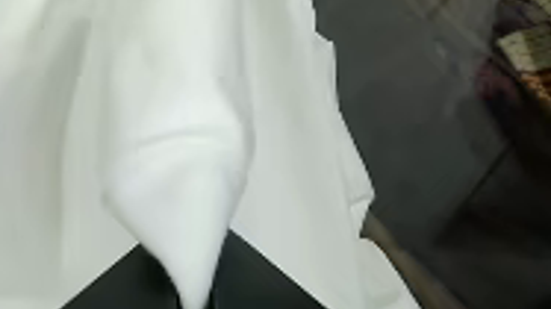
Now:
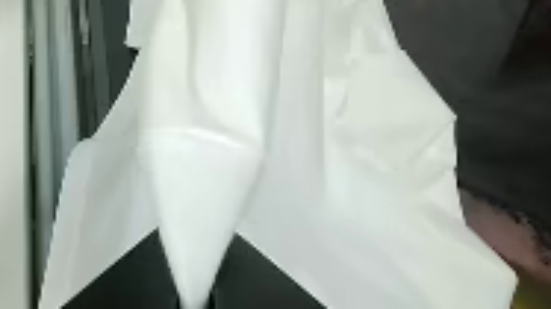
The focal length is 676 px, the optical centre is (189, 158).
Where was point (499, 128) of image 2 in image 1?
[419, 221]
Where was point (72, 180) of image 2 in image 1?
out of view
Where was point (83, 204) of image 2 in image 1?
out of view
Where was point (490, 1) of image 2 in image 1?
[446, 97]
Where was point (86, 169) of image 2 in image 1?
out of view
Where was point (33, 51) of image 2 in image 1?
out of view
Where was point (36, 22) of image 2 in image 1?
out of view
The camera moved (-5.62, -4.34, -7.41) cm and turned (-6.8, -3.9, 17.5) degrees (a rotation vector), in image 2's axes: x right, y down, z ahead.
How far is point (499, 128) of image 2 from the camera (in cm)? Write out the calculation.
Match in image 1: (419, 221)
Lens distortion: small
Without the rotation = (419, 221) rotated by (6.8, 3.9, -17.5) degrees = (468, 61)
Disparity in y = 61 - 128 = -67 px
Pixels from centre = 61 - 158 = -97 px
Depth = (focal length * move down - pixels from centre * move ahead) / disparity = (676 * (-4.34) - (-97) * (-7.41)) / (-67) = (-2933.84 - 718.77) / (-67) = -3652.61 / (-67) = 54.5 cm
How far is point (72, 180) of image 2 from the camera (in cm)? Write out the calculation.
Match in image 1: out of view, so can't triangulate
Depth: about 53.7 cm
